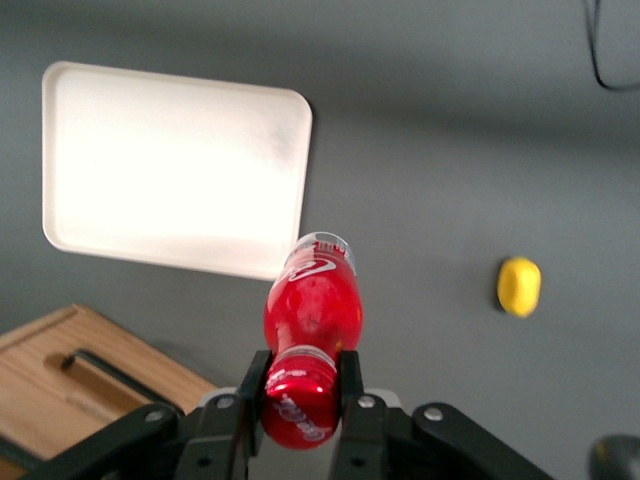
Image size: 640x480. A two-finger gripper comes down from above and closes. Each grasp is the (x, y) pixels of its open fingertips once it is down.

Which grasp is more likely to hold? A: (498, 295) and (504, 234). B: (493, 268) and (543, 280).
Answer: B

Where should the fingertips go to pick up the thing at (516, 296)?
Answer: [[498, 311], [534, 260]]

